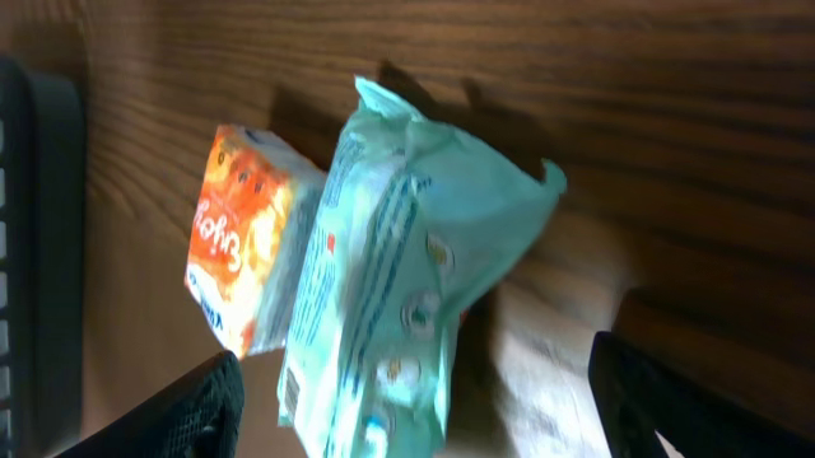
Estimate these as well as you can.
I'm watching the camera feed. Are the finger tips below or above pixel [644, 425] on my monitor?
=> Above
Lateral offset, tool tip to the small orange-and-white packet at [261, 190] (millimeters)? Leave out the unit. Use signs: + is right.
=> -46
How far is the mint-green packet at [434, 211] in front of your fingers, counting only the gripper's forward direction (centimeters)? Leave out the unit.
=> 1.4
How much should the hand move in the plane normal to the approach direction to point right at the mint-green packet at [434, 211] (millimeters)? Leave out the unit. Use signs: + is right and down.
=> [7, -36]
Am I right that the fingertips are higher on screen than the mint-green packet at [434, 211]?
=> Nope
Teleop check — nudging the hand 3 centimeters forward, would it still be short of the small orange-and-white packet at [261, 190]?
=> Yep
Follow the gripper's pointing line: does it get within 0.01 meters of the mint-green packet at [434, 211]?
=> Nope
